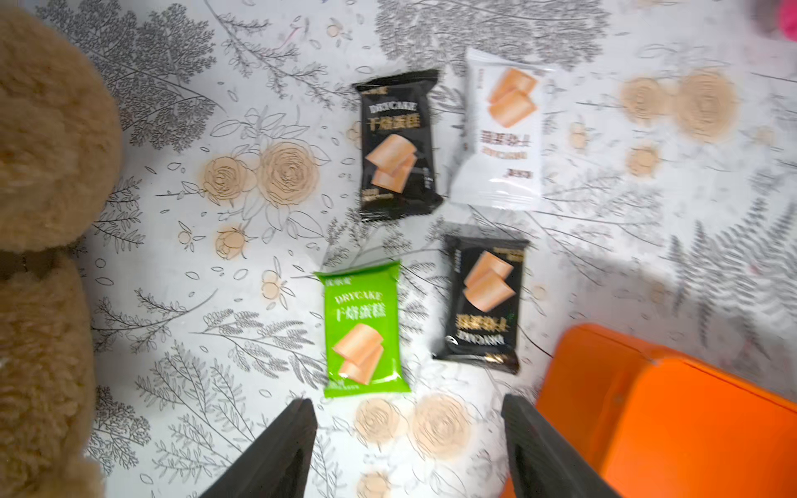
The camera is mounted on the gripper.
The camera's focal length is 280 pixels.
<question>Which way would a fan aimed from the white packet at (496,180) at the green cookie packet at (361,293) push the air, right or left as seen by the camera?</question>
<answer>left</answer>
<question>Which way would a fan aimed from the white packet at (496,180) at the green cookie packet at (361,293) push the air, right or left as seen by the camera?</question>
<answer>left</answer>
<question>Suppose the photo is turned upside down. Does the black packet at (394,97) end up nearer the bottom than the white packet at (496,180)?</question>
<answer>yes</answer>
